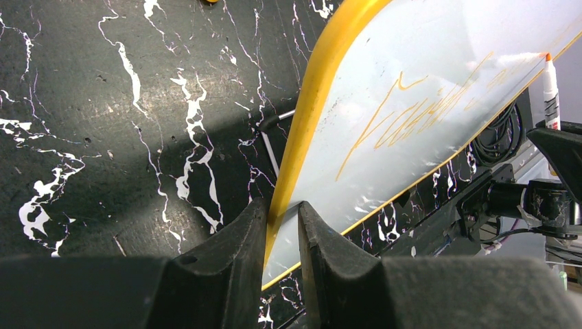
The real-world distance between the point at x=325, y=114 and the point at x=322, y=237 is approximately 39 millimetres.
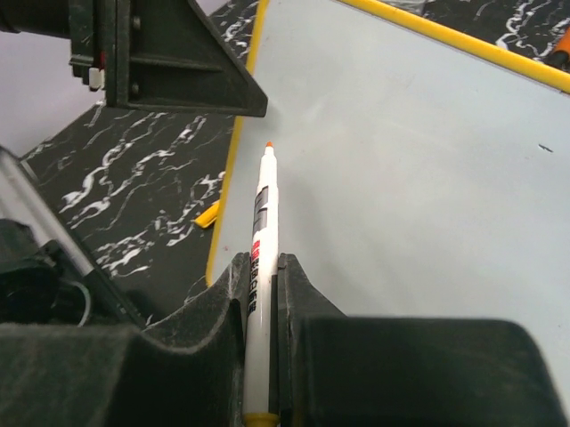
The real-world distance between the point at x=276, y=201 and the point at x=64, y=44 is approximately 538 millimetres.
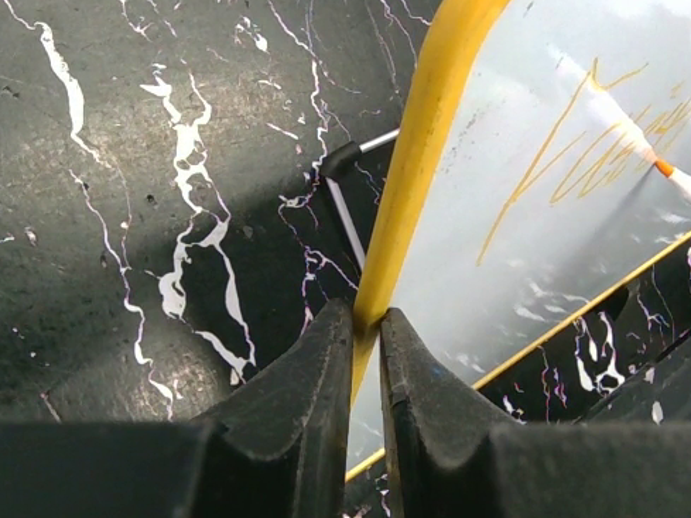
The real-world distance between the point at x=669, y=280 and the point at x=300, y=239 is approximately 296 millimetres.
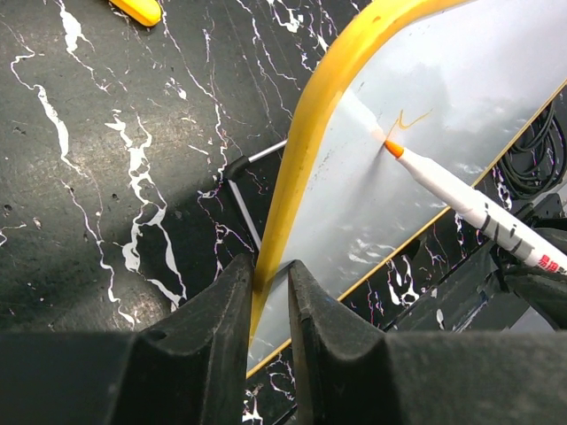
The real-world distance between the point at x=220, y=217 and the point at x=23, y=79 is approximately 163 millimetres.
